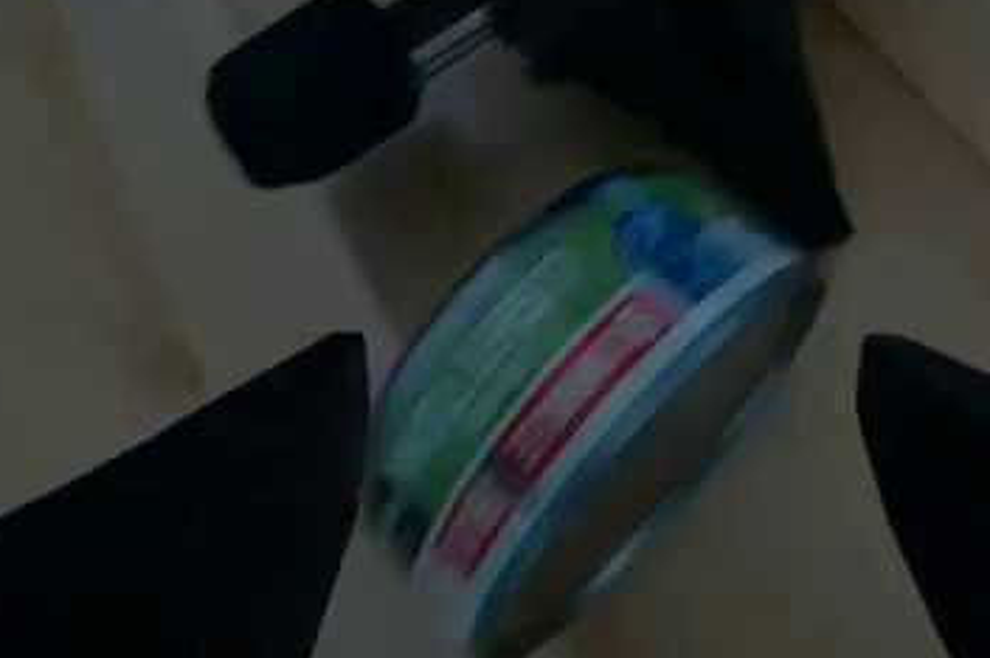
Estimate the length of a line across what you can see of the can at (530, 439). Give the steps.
Physical span ≈ 7.5 cm
Opposite edges: (414, 581), (729, 200)
Apparent span = √((729 - 414)² + (581 - 200)²) = 494 px
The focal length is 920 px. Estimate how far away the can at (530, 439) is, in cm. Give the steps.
Distance from the camera = focal length × physical span / apparent span = 920 × 7.5 / 494 = 14.0 cm
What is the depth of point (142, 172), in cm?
24.9
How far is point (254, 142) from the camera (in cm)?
17.8
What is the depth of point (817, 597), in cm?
17.8
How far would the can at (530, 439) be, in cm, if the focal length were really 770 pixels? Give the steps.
Distance from the camera = focal length × physical span / apparent span = 770 × 7.5 / 494 = 11.7 cm
